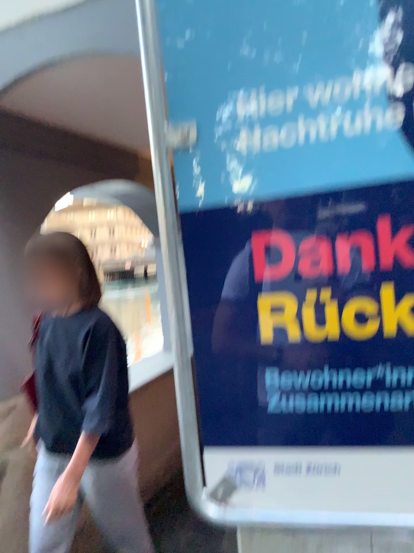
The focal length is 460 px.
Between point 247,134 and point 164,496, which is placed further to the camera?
point 164,496

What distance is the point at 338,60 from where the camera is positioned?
656 mm

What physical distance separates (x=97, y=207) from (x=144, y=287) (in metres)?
1.08

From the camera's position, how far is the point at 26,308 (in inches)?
84.6

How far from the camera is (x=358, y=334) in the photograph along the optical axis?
682 mm

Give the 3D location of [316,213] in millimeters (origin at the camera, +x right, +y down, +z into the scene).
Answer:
(166, -85, 688)

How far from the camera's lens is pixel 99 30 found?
1.53m

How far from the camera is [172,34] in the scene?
703 mm

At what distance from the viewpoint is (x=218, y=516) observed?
725 millimetres

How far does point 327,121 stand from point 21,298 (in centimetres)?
183

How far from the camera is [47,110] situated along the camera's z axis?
193cm

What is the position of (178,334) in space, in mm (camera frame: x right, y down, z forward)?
(-43, 103, 736)

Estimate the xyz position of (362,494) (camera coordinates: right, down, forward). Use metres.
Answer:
(0.23, 0.33, 0.69)

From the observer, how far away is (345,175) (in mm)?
678

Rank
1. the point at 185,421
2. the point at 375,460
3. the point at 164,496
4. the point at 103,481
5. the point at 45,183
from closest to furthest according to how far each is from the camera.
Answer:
the point at 375,460
the point at 185,421
the point at 103,481
the point at 45,183
the point at 164,496

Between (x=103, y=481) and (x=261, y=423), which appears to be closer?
(x=261, y=423)

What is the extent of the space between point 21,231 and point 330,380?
187cm

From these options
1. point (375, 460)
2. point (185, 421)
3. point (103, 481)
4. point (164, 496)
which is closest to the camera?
point (375, 460)

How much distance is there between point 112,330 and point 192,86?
1065mm

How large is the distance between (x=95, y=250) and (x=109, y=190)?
0.40m

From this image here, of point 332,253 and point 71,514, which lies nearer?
point 332,253

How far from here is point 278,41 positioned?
0.66m

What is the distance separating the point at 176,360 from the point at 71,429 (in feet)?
3.39
